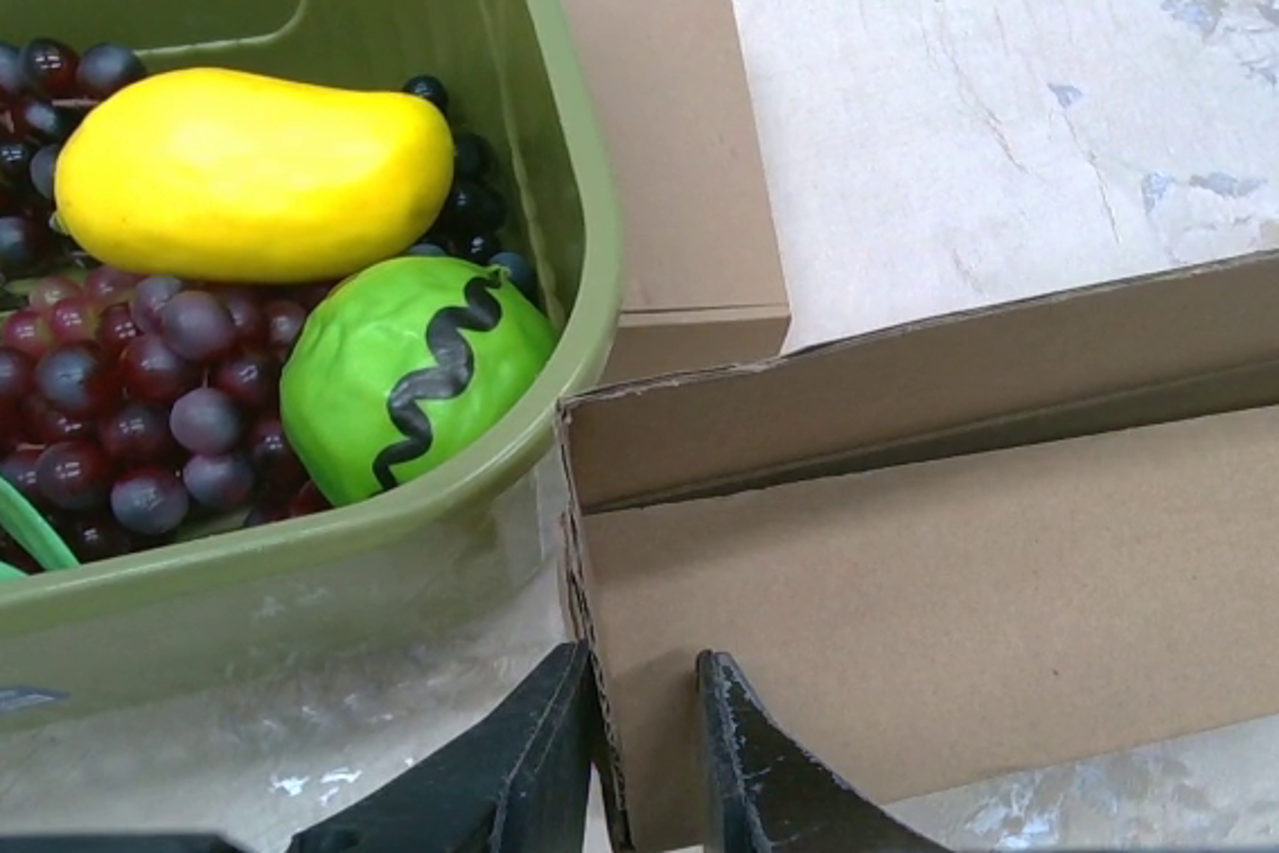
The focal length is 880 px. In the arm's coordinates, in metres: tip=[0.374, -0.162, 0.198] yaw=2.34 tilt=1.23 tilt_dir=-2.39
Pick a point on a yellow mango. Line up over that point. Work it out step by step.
Yellow mango: pixel (251, 174)
Where the gripper would land: (644, 675)
Gap right in the picture: about -0.121 m
Gap up in the picture: about 0.163 m
Picture right, in the arm's axes = (cos(yaw), sin(yaw)) = (cos(2.34), sin(2.34)) = (-0.696, 0.718)
Picture up, in the arm's axes = (-sin(yaw), cos(yaw)) = (-0.718, -0.696)
Move = gap right * picture right + gap up * picture up = -0.121 * (-0.696, 0.718) + 0.163 * (-0.718, -0.696) = (-0.033, -0.200) m
New position = tip + move = (0.374, -0.162) + (-0.033, -0.200) = (0.341, -0.362) m
Length of the move = sqrt((-0.033)^2 + (-0.200)^2) = 0.203 m
Lined up already (within 0.02 m)? 0.203 >= 0.02, so no
